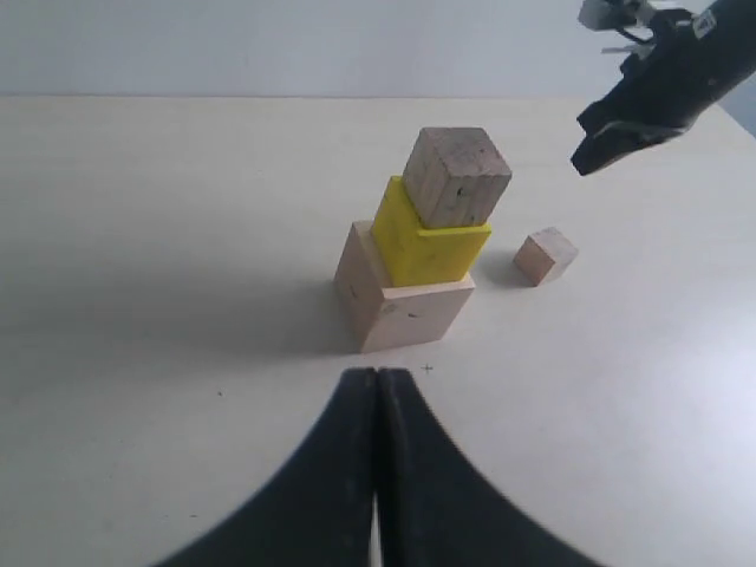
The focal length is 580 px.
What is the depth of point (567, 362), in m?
0.530
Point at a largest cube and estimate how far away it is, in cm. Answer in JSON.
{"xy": [390, 315], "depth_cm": 44.6}
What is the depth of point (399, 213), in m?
0.415
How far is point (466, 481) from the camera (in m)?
0.077
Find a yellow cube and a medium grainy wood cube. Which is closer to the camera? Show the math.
Yellow cube: at (421, 256), depth ≈ 41.0 cm
Medium grainy wood cube: at (457, 176), depth ≈ 36.5 cm
Depths: 36.5 < 41.0
Closer: medium grainy wood cube
